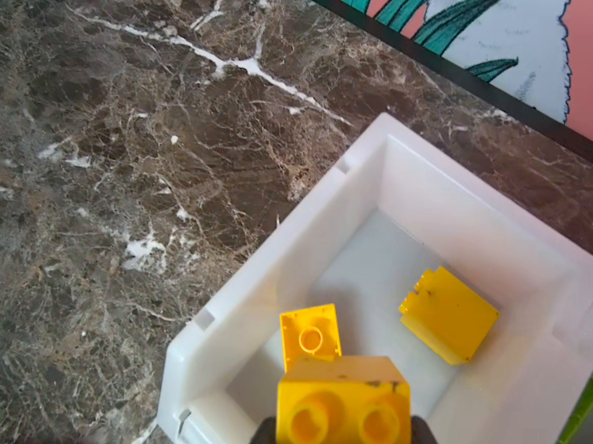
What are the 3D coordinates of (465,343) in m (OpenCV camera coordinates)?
(0.088, 0.059, 0.167)

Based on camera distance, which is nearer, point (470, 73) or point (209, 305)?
point (209, 305)

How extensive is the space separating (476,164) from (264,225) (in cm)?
15.8

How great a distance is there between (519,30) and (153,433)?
0.353 metres

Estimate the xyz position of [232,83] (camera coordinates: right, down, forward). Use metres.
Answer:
(-0.049, -0.104, 0.294)

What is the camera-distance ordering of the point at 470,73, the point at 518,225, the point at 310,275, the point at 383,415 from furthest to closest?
the point at 470,73, the point at 310,275, the point at 518,225, the point at 383,415

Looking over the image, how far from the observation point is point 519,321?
5.99 inches

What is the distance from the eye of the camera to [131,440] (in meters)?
0.208

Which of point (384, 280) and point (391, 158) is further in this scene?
point (384, 280)

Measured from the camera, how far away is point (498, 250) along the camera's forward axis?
0.160 m

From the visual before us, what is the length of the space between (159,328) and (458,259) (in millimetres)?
191

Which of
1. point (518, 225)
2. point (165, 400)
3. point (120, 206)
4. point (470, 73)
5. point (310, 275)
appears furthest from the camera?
point (470, 73)

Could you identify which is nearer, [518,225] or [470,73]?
[518,225]

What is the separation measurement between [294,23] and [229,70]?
0.228ft

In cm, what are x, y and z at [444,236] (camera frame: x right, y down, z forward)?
(8.6, 0.8, 19.0)

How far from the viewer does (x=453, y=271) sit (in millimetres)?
211

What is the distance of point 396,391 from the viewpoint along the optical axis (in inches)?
3.18

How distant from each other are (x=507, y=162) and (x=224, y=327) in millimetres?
217

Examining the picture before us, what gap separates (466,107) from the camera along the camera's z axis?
0.836 feet

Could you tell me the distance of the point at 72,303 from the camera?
0.805ft

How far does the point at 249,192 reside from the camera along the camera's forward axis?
0.256 m

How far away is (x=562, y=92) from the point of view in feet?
0.813

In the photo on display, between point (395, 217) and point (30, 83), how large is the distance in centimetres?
32.0
